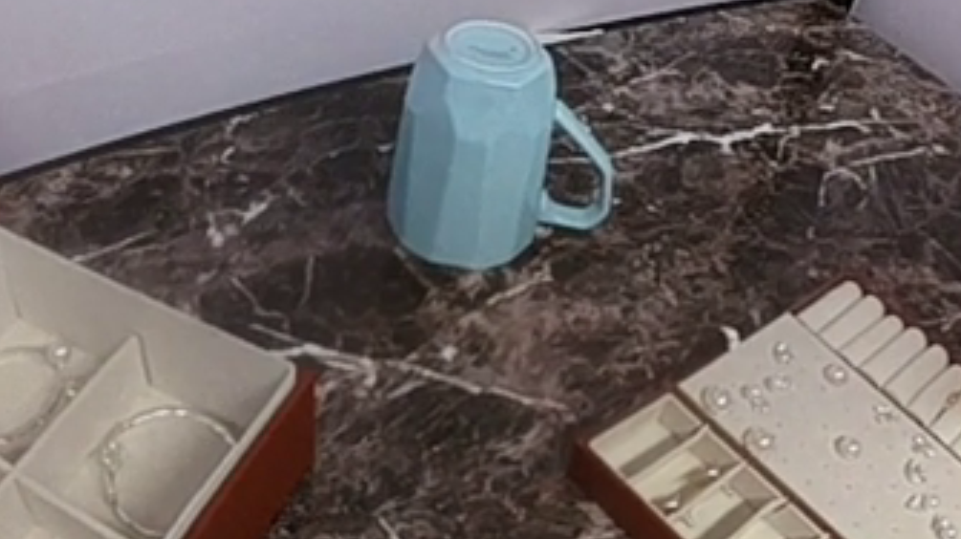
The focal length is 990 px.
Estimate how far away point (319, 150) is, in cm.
56.1
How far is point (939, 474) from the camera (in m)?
0.443
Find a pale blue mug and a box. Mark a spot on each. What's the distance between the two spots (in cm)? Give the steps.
Pale blue mug: at (480, 118), depth ≈ 45.3 cm
Box: at (824, 477), depth ≈ 42.8 cm
Difference in the image plane ≈ 22.6 cm
Depth difference = 45.3 - 42.8 = 2.5 cm
Straight-line distance = √(difference in the image plane² + depth difference²) = √(22.6² + 2.5²) = 22.7 cm
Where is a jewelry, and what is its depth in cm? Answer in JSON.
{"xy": [110, 451], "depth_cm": 38.3}
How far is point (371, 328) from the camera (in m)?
0.471
